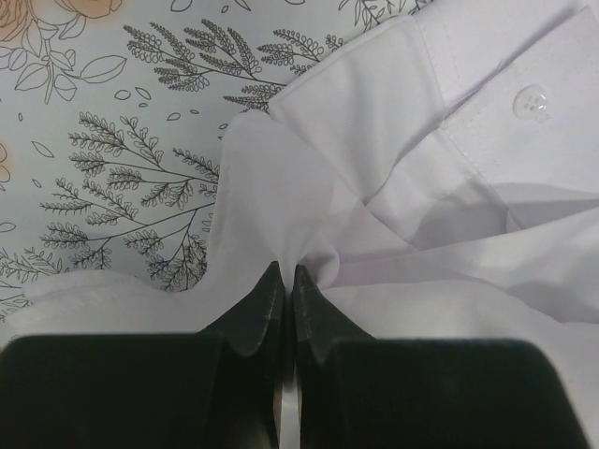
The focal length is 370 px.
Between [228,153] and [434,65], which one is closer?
[434,65]

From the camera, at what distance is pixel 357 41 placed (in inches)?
5.07

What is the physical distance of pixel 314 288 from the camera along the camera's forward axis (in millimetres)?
113

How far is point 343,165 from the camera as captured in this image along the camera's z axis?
14.9cm

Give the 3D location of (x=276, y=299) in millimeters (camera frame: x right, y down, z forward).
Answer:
(-4, 20, 102)

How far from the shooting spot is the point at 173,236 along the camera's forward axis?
0.565 feet

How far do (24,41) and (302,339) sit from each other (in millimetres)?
154

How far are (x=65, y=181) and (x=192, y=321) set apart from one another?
0.088 metres

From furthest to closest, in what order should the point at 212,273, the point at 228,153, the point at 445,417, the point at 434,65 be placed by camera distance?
the point at 212,273
the point at 228,153
the point at 434,65
the point at 445,417

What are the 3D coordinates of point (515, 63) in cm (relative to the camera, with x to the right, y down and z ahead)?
(7.8, -5.8, 12.7)

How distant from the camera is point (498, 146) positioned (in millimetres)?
139

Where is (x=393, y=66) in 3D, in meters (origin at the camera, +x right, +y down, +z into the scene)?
(0.037, -0.058, 0.131)

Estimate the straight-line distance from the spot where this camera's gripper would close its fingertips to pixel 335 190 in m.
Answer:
0.039

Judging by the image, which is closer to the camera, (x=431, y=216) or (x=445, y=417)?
(x=445, y=417)

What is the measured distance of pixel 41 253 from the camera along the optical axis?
0.603ft

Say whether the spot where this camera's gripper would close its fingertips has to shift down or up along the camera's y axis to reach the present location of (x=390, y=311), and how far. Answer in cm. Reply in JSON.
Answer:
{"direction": "down", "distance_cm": 2.1}

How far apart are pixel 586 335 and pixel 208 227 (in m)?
0.182

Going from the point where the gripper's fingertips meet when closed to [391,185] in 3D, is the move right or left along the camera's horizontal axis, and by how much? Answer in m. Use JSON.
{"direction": "right", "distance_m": 0.042}

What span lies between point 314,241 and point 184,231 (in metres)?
0.062

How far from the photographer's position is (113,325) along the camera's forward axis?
0.191 metres

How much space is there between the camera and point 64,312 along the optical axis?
19.4cm

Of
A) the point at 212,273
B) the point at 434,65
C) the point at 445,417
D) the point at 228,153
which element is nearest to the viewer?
the point at 445,417

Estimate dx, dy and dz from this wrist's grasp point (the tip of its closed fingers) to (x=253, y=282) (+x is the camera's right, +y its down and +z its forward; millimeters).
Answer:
(-16, 7, 19)

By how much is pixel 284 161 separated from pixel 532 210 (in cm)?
10.3

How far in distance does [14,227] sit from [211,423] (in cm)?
19.6

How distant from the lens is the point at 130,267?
18.3cm

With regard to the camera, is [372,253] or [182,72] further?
[372,253]
